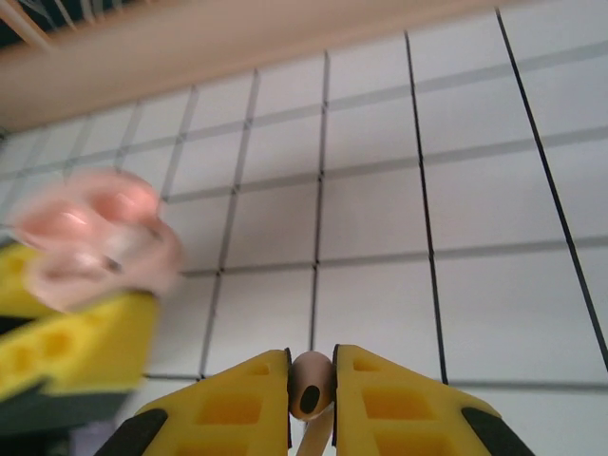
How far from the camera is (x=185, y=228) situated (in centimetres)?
41.7

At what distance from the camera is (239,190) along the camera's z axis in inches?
16.45

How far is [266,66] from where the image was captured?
0.518 m

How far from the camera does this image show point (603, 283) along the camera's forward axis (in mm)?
259

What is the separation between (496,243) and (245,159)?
0.280 meters

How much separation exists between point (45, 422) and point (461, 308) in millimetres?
260

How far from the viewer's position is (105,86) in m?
0.608

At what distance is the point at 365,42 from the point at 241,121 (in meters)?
0.186

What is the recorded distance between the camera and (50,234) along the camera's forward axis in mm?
127

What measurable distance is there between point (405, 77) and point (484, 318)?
0.279 m

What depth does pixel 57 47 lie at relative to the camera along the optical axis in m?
0.553

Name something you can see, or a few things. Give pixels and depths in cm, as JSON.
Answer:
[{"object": "case", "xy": [95, 237], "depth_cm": 12.7}]

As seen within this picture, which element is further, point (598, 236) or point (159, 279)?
point (598, 236)

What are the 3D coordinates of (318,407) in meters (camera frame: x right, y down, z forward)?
(0.004, 0.041, 0.088)

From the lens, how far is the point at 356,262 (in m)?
0.329

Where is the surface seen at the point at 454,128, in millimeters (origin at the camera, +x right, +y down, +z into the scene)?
(147, -100, 363)

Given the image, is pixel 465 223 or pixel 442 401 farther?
pixel 465 223

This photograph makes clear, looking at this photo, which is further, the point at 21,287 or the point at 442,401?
the point at 21,287
